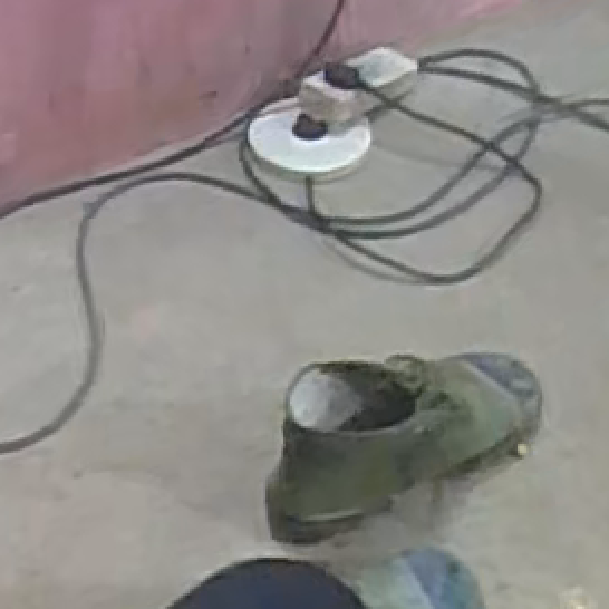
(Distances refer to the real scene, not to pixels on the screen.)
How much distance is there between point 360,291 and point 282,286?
74 mm

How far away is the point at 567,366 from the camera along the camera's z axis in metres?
1.17

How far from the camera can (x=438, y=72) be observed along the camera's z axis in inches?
58.94

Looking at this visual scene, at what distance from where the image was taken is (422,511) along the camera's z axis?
40.91 inches

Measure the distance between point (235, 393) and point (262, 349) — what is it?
0.06 metres

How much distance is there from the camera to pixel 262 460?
109.0cm

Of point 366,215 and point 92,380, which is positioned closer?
point 92,380

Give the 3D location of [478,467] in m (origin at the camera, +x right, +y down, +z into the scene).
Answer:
(0.139, 0.129, 1.084)

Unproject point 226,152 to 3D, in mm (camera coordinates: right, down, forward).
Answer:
(-83, -161, 1396)

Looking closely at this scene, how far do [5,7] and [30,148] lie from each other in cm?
14.6

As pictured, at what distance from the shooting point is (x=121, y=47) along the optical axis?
1.31 m

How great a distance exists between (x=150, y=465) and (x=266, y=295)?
216 mm

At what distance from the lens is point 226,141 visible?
1398 mm

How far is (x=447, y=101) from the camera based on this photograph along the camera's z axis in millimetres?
1435

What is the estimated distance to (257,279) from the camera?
1.25 m

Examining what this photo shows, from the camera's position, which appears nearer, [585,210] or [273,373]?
[273,373]

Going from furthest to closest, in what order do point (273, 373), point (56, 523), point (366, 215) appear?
1. point (366, 215)
2. point (273, 373)
3. point (56, 523)

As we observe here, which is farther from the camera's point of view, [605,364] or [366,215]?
[366,215]

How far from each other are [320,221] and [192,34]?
0.25 meters

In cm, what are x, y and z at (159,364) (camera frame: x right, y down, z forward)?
(-12.8, 5.2, 117.6)

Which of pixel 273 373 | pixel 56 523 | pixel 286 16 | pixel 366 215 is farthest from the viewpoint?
pixel 286 16

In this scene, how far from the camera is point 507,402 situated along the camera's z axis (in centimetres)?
107.4

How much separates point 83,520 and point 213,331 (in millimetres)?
228
